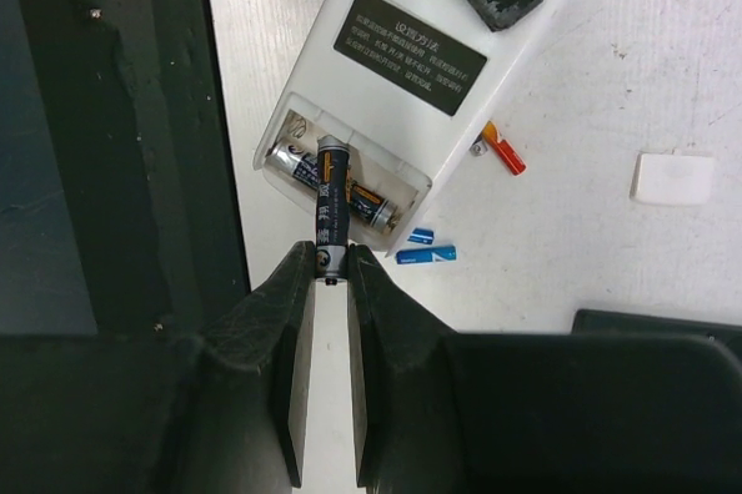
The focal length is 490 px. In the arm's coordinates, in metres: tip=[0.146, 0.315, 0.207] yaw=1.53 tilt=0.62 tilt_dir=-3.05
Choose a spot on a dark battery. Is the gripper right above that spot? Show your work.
Dark battery: pixel (332, 218)
Going straight down, the gripper lands at: (330, 254)
Offset right in the image ~ 0.002 m
Offset up in the image ~ 0.012 m
Image right, in the arm's axes = (cos(yaw), sin(yaw)) = (cos(1.53), sin(1.53)) = (0.041, 0.999)
Image up, in the arm's axes = (-sin(yaw), cos(yaw)) = (-0.999, 0.041)
Move = offset right * image right + offset up * image up = 0.002 * (0.041, 0.999) + 0.012 * (-0.999, 0.041) = (-0.012, 0.002) m
Goal = tip + move = (0.146, 0.315) + (-0.012, 0.002) = (0.134, 0.317) m
Distance to move = sqrt((-0.012)**2 + 0.002**2) = 0.012 m
Lined up (within 0.02 m)? 0.012 < 0.02, so yes
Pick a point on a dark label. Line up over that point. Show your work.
Dark label: pixel (382, 38)
Going straight down, the gripper lands at: (330, 254)
Offset right in the image ~ 0.014 m
Offset up in the image ~ 0.063 m
Image right, in the arm's axes = (cos(yaw), sin(yaw)) = (cos(1.53), sin(1.53)) = (0.041, 0.999)
Image up, in the arm's axes = (-sin(yaw), cos(yaw)) = (-0.999, 0.041)
Move = offset right * image right + offset up * image up = 0.014 * (0.041, 0.999) + 0.063 * (-0.999, 0.041) = (-0.062, 0.017) m
Goal = tip + move = (0.146, 0.315) + (-0.062, 0.017) = (0.084, 0.332) m
Distance to move = sqrt((-0.062)**2 + 0.017**2) = 0.064 m
Already lined up (within 0.02 m)? 0.064 >= 0.02, so no
